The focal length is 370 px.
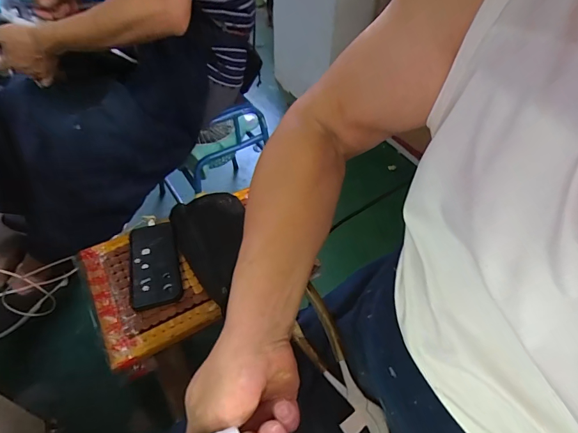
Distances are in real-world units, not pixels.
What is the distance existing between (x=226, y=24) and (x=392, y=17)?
70.6 cm

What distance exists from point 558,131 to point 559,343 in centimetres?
12.1

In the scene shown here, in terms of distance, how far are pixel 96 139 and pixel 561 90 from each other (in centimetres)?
83.4

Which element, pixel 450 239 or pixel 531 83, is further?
pixel 450 239

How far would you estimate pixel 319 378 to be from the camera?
0.402 meters

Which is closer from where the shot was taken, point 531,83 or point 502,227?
point 531,83

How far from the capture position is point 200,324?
1.891 feet

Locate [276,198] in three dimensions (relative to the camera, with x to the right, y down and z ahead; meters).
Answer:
(-0.011, -0.016, 0.337)

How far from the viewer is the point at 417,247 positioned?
31.3 centimetres

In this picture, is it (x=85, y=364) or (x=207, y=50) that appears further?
(x=85, y=364)

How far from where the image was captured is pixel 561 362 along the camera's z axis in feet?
0.697

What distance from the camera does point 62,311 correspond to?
109.4 cm

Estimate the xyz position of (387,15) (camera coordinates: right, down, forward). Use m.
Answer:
(0.077, -0.156, 0.287)

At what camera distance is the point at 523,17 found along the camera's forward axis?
0.193 metres

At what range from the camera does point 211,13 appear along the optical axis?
85.3 centimetres

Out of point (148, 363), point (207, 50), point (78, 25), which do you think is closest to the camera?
point (148, 363)

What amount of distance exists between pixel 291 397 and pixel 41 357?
991mm

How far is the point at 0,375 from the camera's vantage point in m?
0.943

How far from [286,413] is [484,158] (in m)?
0.223

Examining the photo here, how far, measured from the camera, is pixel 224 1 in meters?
0.852

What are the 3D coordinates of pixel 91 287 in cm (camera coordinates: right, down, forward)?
(-32.5, 11.7, 61.0)

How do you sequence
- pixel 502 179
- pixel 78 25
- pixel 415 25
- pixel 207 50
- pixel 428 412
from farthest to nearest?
pixel 207 50
pixel 78 25
pixel 428 412
pixel 415 25
pixel 502 179

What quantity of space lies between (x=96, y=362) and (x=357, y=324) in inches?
33.30
